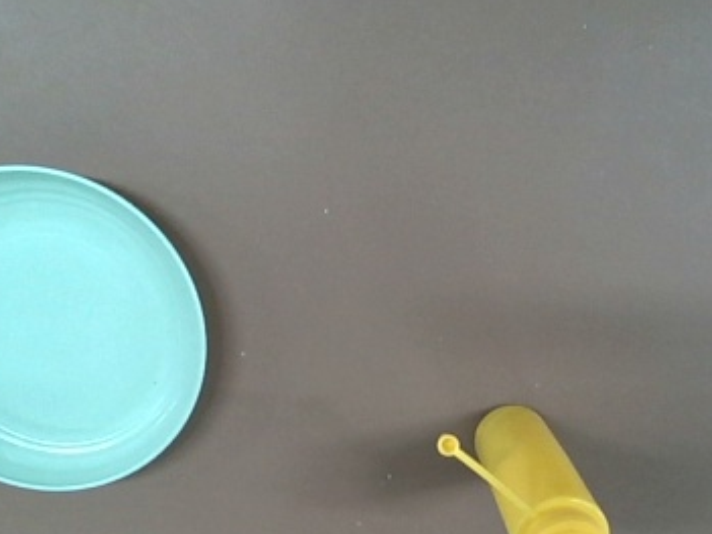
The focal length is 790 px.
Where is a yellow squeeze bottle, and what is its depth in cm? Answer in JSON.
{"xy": [558, 532], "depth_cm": 37.2}
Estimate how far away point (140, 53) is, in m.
0.441
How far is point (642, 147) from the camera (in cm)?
46.0
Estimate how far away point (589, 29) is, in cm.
44.0
